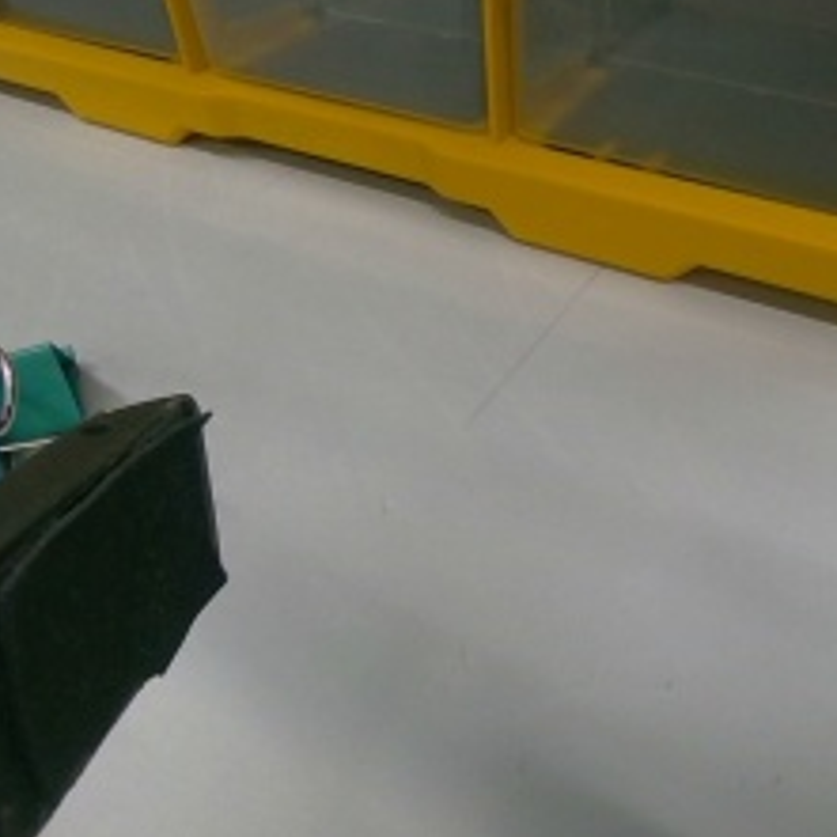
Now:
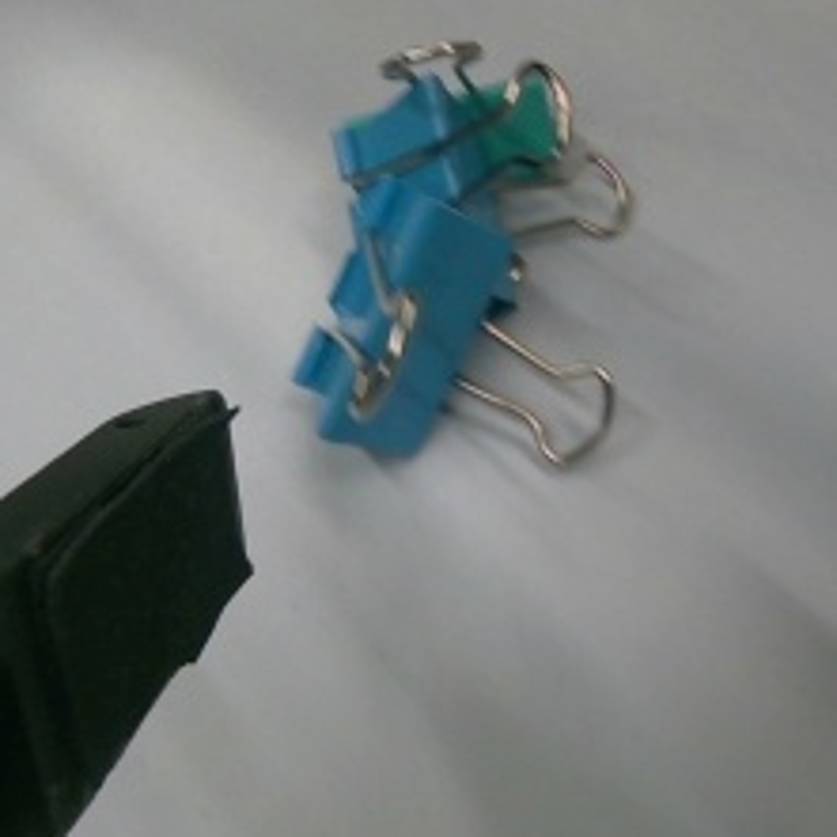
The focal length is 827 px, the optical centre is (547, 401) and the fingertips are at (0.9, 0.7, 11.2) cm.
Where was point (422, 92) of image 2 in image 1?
out of view
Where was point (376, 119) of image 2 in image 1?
out of view
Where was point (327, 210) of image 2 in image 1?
out of view
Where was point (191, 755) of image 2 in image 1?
out of view
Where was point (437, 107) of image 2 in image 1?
out of view
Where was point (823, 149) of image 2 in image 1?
[331, 382]
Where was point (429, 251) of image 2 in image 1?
out of view
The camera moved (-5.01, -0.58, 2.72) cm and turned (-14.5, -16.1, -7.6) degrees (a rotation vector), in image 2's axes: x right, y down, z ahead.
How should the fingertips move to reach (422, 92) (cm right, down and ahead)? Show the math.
Match in image 1: out of view, so can't triangulate
Depth by eye ~ 15.1 cm
Right of the camera = (x - centre x) * depth / focal length = (422 - 547) * 15.1 / 827 = -2.3 cm
Down from the camera = (y - centre y) * depth / focal length = (92 - 401) * 15.1 / 827 = -5.6 cm
Offset = (right, down, depth) - fingertips = (-2.3, -5.6, 15.1) - (0.9, 0.7, 11.2) = (-3.2, -6.3, 3.9) cm
Would closing now pinch that exact spot? no
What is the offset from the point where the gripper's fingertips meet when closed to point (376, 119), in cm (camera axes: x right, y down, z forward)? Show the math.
Match in image 1: out of view, so can't triangulate
Depth by eye ~ 15.9 cm
Right of the camera = (x - centre x) * depth / focal length = (376 - 547) * 15.9 / 827 = -3.3 cm
Down from the camera = (y - centre y) * depth / focal length = (119 - 401) * 15.9 / 827 = -5.4 cm
Offset = (right, down, depth) - fingertips = (-3.3, -5.4, 15.9) - (0.9, 0.7, 11.2) = (-4.2, -6.1, 4.7) cm
Would closing now pinch that exact spot? no
